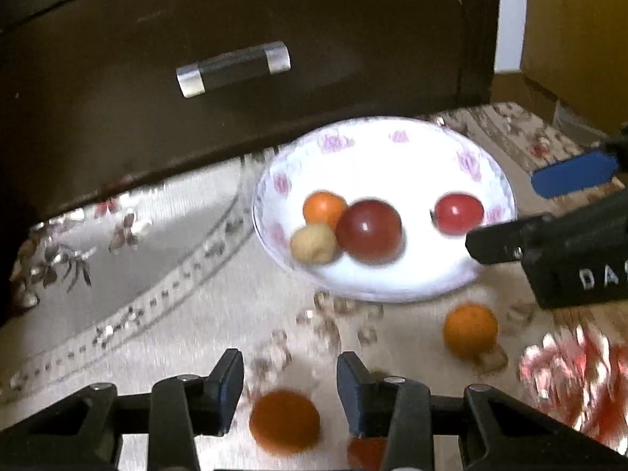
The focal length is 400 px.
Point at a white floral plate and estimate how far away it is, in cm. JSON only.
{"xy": [406, 163], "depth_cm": 29.8}
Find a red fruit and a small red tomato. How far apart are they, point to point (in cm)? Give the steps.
Red fruit: pixel (370, 226), depth: about 22.2 cm
Small red tomato: pixel (456, 213), depth: about 23.5 cm
Offset in the image plane: about 6.1 cm
Depth offset = 23.5 - 22.2 = 1.3 cm
Straight-line distance = sqrt(offset in the image plane^2 + depth offset^2) = sqrt(6.1^2 + 1.3^2) = 6.2 cm
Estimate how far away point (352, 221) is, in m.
0.225
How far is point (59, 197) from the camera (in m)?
0.325
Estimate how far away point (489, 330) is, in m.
0.191
